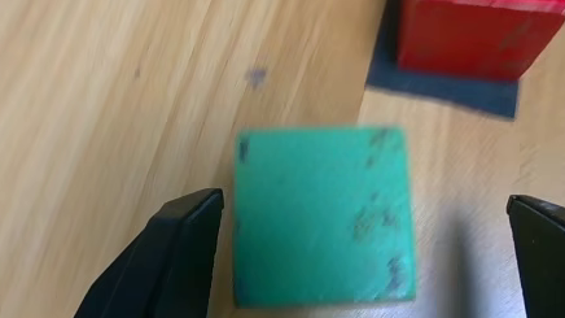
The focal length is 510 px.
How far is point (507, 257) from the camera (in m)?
0.147
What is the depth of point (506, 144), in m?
0.157
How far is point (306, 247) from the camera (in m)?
0.107
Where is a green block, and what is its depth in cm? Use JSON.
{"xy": [323, 196], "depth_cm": 11.0}
